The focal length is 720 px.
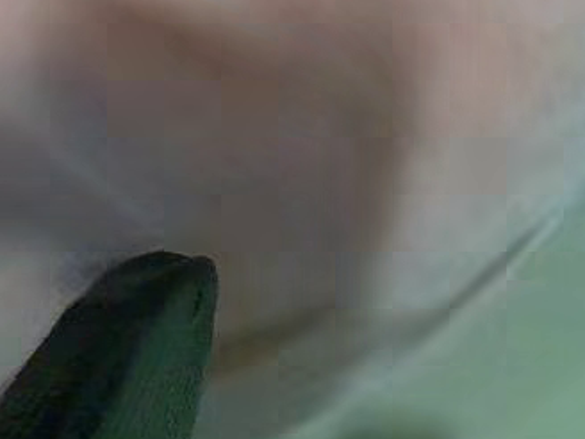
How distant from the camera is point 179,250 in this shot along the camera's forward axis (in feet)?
0.34

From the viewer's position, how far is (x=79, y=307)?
0.08 meters

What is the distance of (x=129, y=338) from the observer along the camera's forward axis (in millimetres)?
74

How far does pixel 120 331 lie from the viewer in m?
0.07

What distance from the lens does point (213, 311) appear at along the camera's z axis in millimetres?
102

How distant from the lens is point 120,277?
8.5cm

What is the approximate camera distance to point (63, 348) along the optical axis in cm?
7.3

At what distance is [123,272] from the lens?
8.6 centimetres
